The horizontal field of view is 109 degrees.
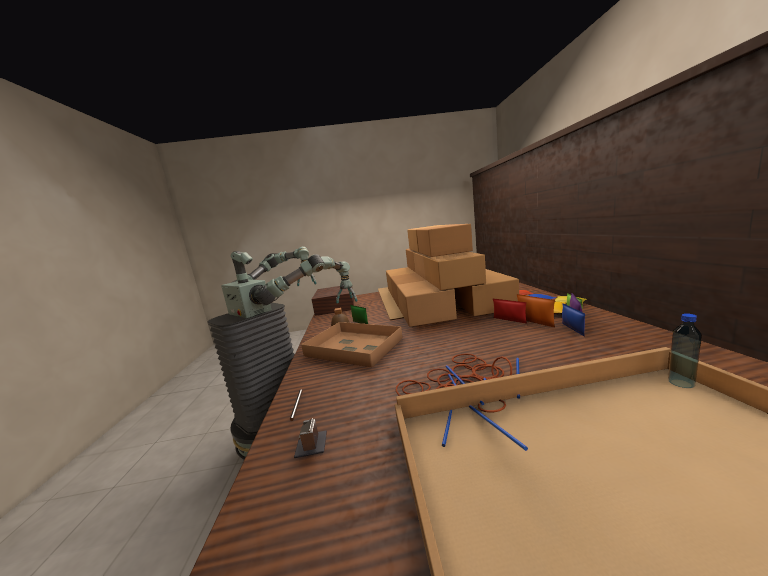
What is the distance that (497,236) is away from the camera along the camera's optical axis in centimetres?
351.4

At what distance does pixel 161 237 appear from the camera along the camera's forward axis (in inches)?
139.09

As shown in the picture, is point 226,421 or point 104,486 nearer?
point 104,486

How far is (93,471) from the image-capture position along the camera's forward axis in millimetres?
2011

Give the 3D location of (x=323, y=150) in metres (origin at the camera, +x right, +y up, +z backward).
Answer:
(-0.858, 1.949, -3.923)

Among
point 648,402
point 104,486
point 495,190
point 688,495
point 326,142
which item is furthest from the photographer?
point 326,142

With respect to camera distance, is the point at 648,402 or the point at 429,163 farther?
the point at 429,163

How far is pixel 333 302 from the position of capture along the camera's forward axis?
98.24 inches

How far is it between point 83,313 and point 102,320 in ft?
0.596

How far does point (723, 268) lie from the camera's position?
1.374 m

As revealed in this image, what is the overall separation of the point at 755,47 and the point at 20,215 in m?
4.369

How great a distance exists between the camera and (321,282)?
4306mm

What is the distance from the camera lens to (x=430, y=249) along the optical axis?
200.2 cm

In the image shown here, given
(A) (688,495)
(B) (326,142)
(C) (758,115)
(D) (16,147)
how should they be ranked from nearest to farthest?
(A) (688,495) → (C) (758,115) → (D) (16,147) → (B) (326,142)

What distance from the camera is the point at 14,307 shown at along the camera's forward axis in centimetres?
194.9

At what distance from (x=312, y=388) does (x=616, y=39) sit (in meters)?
3.440

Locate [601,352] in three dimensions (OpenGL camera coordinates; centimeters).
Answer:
(101.9, -30.2, -129.6)

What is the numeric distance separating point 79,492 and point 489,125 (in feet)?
18.562

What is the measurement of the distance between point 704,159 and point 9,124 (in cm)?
451.8

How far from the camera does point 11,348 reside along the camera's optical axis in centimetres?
189.9

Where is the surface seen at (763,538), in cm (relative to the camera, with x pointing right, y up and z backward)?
(74.5, -49.2, -54.3)

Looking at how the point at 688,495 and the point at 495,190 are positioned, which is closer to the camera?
the point at 688,495

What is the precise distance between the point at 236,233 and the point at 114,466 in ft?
9.535
